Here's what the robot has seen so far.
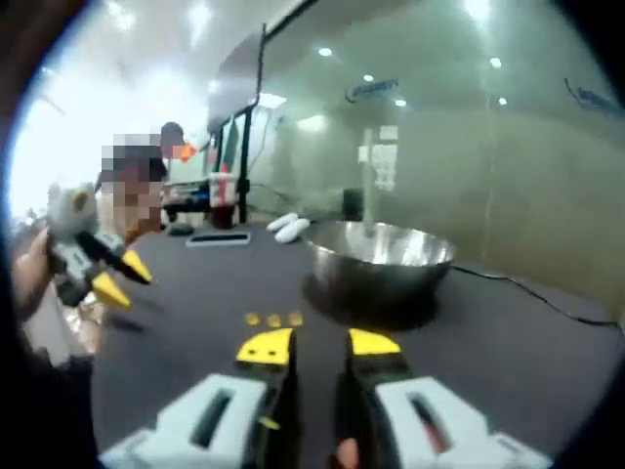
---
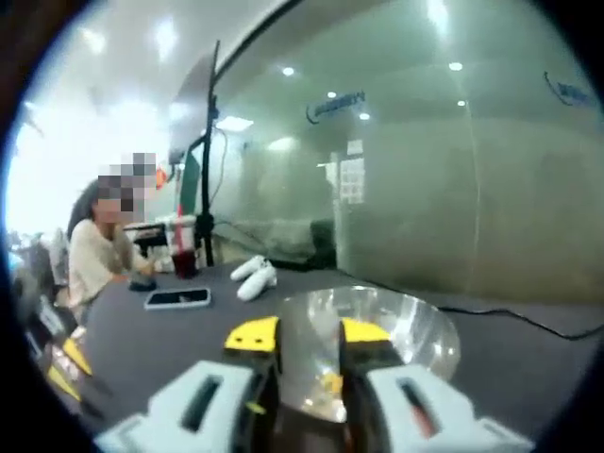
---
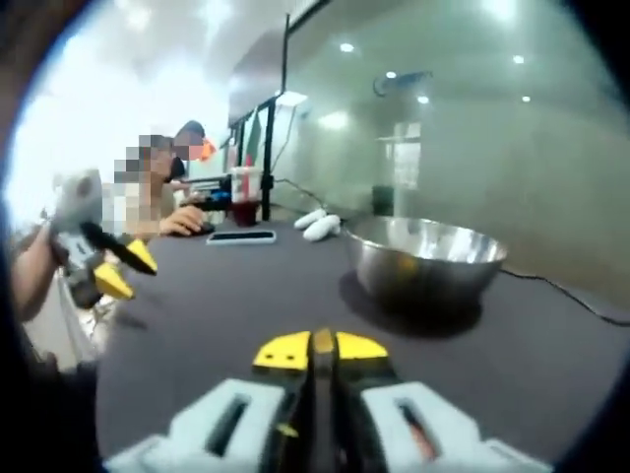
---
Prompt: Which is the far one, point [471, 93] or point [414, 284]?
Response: point [471, 93]

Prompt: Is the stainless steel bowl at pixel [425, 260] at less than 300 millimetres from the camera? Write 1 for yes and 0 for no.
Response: 1

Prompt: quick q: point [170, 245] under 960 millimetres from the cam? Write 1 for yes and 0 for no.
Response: 1

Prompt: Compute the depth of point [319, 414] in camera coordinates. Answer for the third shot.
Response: approx. 99 millimetres

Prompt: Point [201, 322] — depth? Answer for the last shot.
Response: approx. 176 millimetres

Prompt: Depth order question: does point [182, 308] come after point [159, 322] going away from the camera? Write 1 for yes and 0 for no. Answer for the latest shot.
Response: 1

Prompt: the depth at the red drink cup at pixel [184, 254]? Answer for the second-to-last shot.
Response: approx. 498 millimetres

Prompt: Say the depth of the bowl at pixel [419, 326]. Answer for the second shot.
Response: approx. 186 millimetres

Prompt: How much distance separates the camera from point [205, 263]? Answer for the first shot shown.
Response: approx. 348 millimetres

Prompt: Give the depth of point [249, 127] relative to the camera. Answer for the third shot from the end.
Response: approx. 808 millimetres

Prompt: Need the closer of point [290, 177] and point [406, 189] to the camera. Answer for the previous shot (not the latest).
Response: point [406, 189]

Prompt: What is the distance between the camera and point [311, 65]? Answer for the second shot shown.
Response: approx. 566 millimetres

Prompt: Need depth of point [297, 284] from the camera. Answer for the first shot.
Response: approx. 309 millimetres

